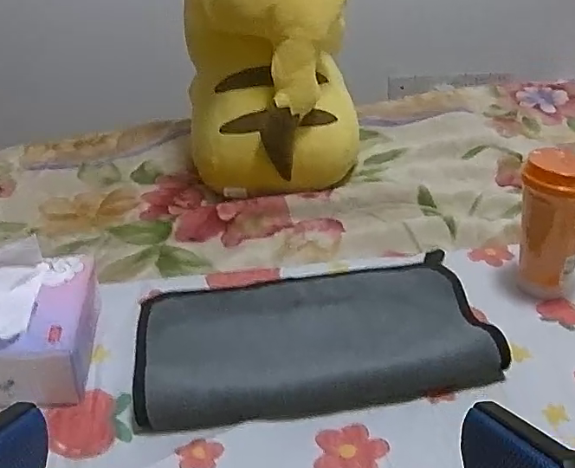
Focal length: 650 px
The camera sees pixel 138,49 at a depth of 69 inches.
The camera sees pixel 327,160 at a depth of 34 inches.
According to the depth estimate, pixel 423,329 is 22 inches from the camera.
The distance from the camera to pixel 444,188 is 34 inches.
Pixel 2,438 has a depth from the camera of 5 inches.
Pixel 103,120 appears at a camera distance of 72 inches.
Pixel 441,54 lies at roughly 75 inches from the camera.
